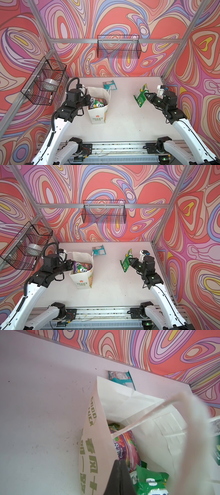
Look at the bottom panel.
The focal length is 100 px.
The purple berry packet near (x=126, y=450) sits 22 cm from the camera.
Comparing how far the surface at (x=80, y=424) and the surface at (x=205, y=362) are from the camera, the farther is the surface at (x=205, y=362).
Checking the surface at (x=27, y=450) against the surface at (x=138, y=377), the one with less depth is the surface at (x=27, y=450).
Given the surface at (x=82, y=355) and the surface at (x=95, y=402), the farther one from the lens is the surface at (x=82, y=355).
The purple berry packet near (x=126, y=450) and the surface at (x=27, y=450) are 27 cm apart.
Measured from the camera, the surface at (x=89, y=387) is 42 cm away.
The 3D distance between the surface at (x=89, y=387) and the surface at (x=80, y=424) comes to 16 cm.
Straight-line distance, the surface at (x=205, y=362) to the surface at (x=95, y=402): 86 cm.
